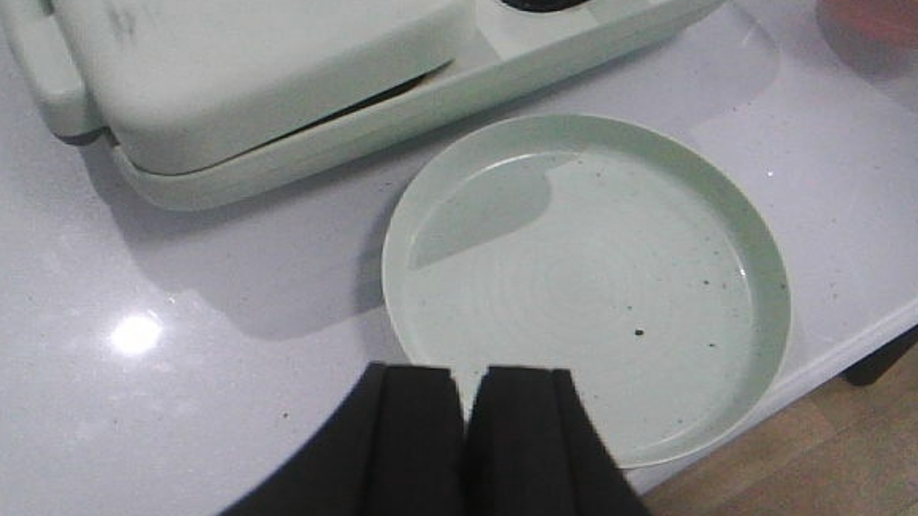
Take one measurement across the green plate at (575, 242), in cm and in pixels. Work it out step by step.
Real size: about 18.4 cm
Edge pixels: (400, 201), (782, 357)
Size in pixels = sqrt((782 - 400)^2 + (357 - 201)^2) = 413 px
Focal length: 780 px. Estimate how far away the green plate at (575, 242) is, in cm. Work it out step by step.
Depth = focal length * real size / size in pixels = 780 * 18.4 / 413 = 34.8 cm
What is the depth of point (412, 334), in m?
0.343
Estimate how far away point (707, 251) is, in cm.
38.1
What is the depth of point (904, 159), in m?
0.427
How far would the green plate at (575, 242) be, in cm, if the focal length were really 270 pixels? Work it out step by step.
Depth = focal length * real size / size in pixels = 270 * 18.4 / 413 = 12.0 cm
